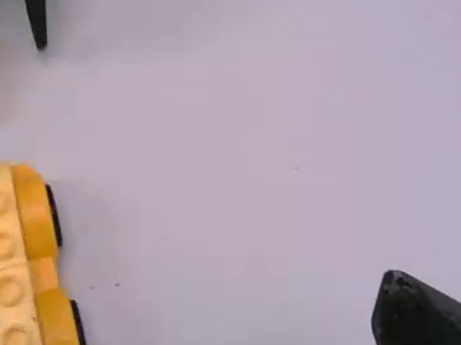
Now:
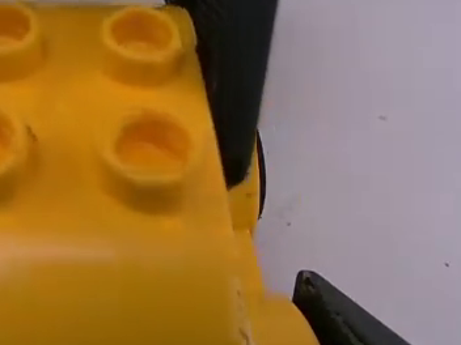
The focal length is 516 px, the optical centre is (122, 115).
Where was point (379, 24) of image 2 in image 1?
[142, 81]
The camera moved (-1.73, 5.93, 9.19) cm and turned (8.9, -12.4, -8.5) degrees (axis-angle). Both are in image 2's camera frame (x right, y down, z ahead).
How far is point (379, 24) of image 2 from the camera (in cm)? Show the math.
Match in image 1: (142, 81)
Lens distortion: small
Without the rotation = (142, 81) rotated by (-8.9, 12.4, 8.5) degrees = (256, 174)
Disparity in y = 174 − 24 = 150 px
Pixels from centre = 174 − 115 = 59 px
Depth = (focal length × move down − pixels from centre × move ahead) ÷ disparity = (516 × 5.93 − 59 × 9.19) ÷ 150 = (3059.88 − 542.21) ÷ 150 = 2517.67 ÷ 150 = 16.8 cm
